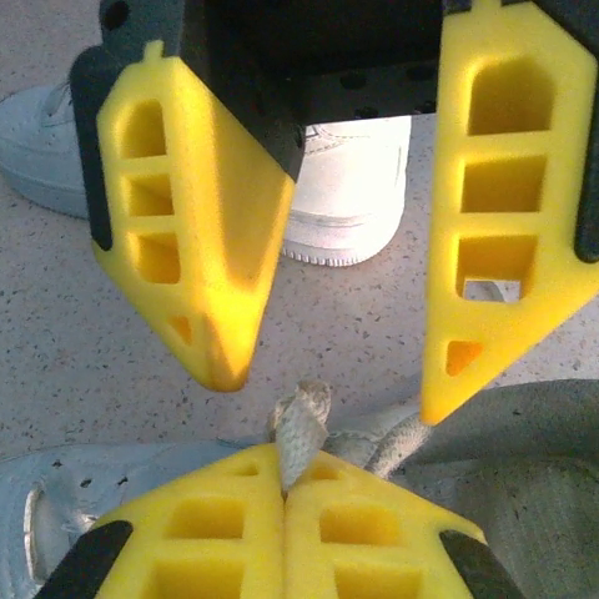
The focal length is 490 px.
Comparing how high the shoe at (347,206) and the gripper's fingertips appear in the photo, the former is higher.
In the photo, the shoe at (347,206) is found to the right of the gripper.
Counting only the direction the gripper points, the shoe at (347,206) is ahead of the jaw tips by 6.8 inches.
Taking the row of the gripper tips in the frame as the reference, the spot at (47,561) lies below it.
